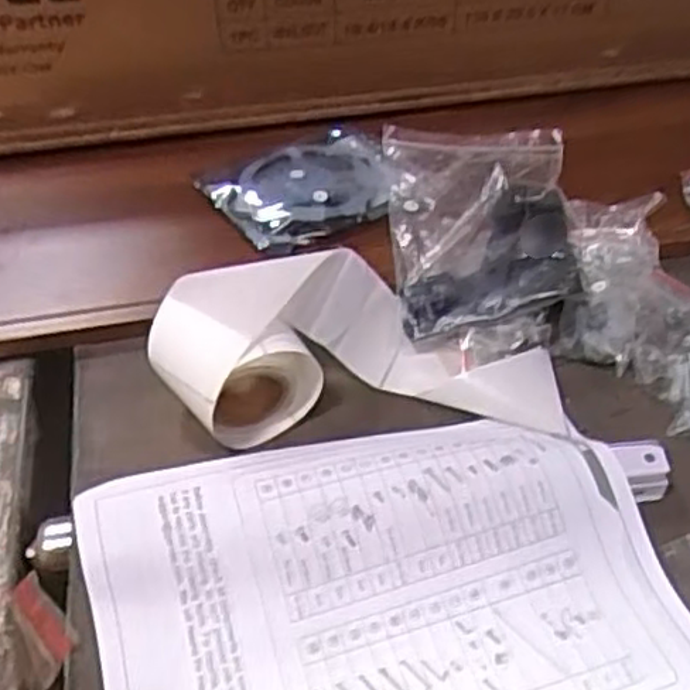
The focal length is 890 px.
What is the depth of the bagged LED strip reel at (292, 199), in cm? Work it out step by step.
Edges: (217, 211), (381, 147)
Physical size ≈ 13.1 cm
Size in the image = √((381 − 217)² + (211 − 147)²) = 176 px
Distance = focal length × physical size / size in the image = 890 × 13.1 / 176 = 66.2 cm
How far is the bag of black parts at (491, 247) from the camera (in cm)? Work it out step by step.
Edges: (443, 133), (443, 341)
Physical size ≈ 14.6 cm
Size in the image = 341 − 133 = 208 px
Distance = focal length × physical size / size in the image = 890 × 14.6 / 208 = 62.5 cm
